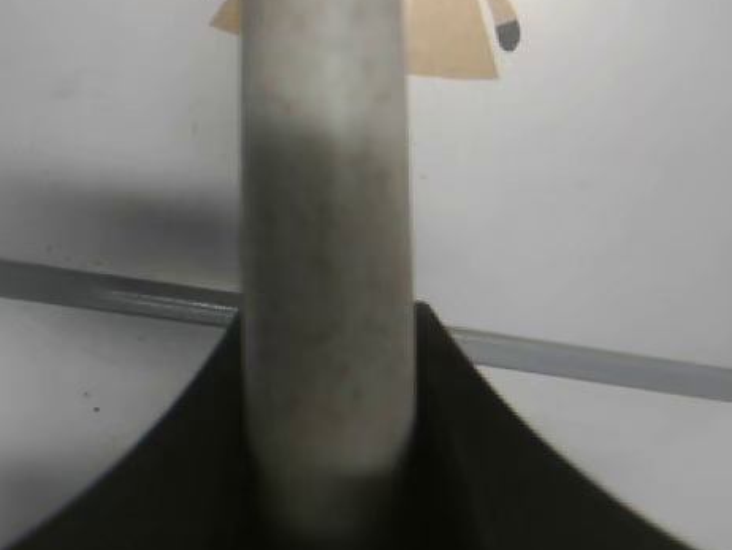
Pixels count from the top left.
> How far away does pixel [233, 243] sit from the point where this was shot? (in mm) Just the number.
170
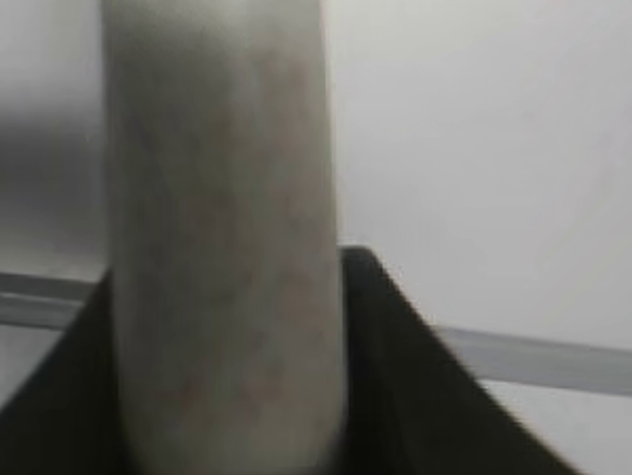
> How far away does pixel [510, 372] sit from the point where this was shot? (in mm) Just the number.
177
